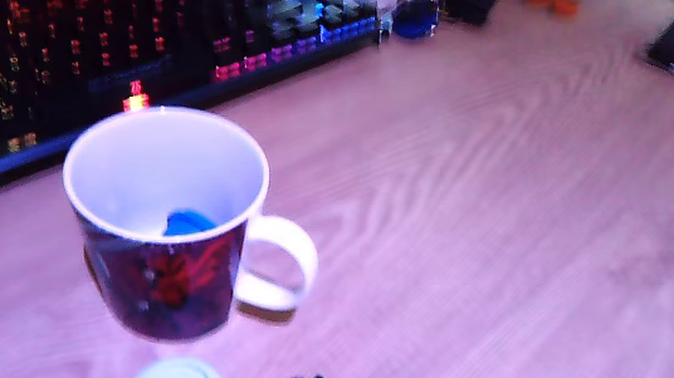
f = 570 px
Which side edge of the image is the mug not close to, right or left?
right
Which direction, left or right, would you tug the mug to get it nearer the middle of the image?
right
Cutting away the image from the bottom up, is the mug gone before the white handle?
no
